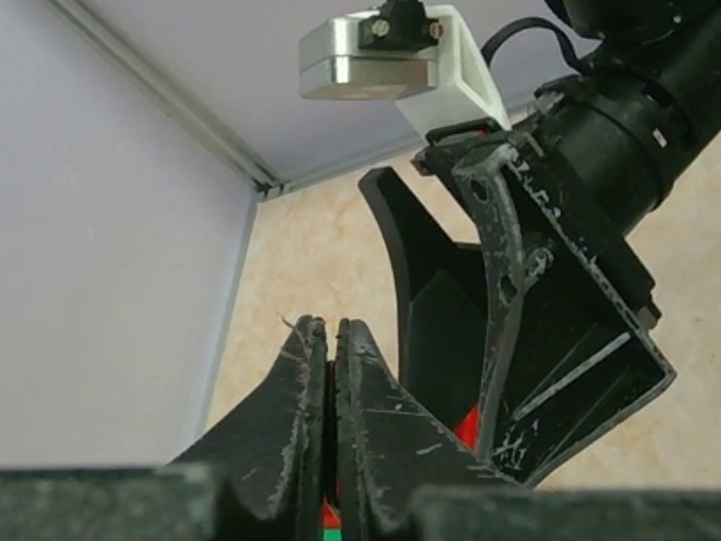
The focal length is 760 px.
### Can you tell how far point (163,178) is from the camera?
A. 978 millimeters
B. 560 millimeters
A

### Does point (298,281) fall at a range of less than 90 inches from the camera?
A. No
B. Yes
B

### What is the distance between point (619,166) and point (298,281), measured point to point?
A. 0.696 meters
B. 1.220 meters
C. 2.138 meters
A

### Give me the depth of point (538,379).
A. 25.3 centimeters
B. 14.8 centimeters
A

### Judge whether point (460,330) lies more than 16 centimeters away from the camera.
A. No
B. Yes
B

